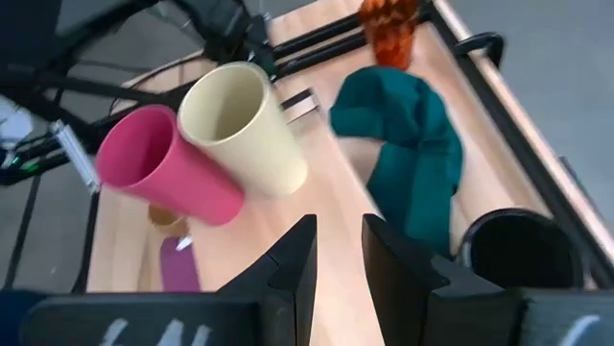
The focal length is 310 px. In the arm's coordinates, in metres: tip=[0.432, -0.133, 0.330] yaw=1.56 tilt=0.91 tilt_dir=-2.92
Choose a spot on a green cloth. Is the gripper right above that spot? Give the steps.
Green cloth: at (389, 110)
Spot straight below the gripper: (397, 313)
Gap right in the image ≈ 0.025 m (measured parallel to the ground, though from here the point appears left of the landing spot)
Gap up in the image ≈ 0.279 m
Image right, in the arm's axes = (cos(yaw), sin(yaw)) = (cos(1.56), sin(1.56)) = (0.011, 1.000)
Image up, in the arm's axes = (-sin(yaw), cos(yaw)) = (-1.000, 0.011)
Move = gap right * image right + gap up * image up = 0.025 * (0.011, 1.000) + 0.279 * (-1.000, 0.011) = (-0.279, 0.028) m
New position = tip + move = (0.432, -0.133) + (-0.279, 0.028) = (0.153, -0.105) m
Distance to move = sqrt((-0.279)^2 + 0.028^2) = 0.280 m
Lined up (within 0.02 m)? 0.280 >= 0.02, so no
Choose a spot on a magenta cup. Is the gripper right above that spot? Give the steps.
Magenta cup: at (179, 169)
Spot straight below the gripper: (397, 313)
Gap right in the image ≈ -0.143 m
Gap up in the image ≈ 0.085 m
Image right, in the arm's axes = (cos(yaw), sin(yaw)) = (cos(1.56), sin(1.56)) = (0.011, 1.000)
Image up, in the arm's axes = (-sin(yaw), cos(yaw)) = (-1.000, 0.011)
Move = gap right * image right + gap up * image up = -0.143 * (0.011, 1.000) + 0.085 * (-1.000, 0.011) = (-0.087, -0.142) m
New position = tip + move = (0.432, -0.133) + (-0.087, -0.142) = (0.345, -0.275) m
Distance to move = sqrt((-0.087)^2 + (-0.142)^2) = 0.167 m
Lined up (within 0.02 m)? 0.167 >= 0.02, so no
